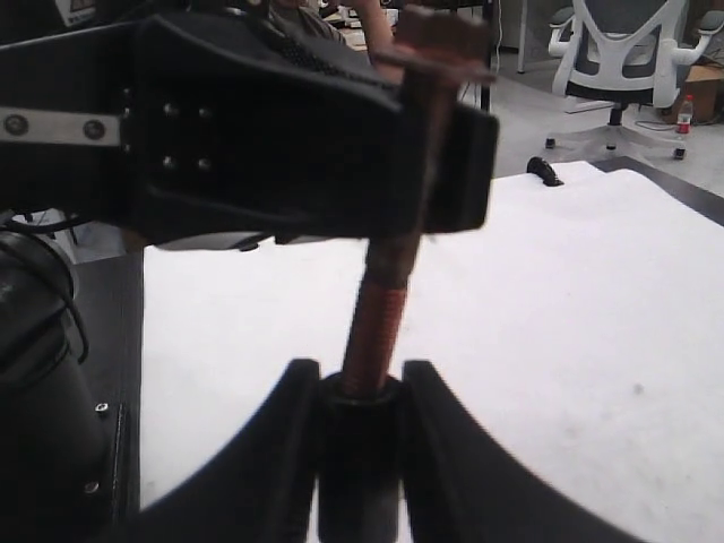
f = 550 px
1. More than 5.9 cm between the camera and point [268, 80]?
yes
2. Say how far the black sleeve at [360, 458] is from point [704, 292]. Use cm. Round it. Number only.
49
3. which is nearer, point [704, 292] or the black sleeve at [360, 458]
black sleeve at [360, 458]
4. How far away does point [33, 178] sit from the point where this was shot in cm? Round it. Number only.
13
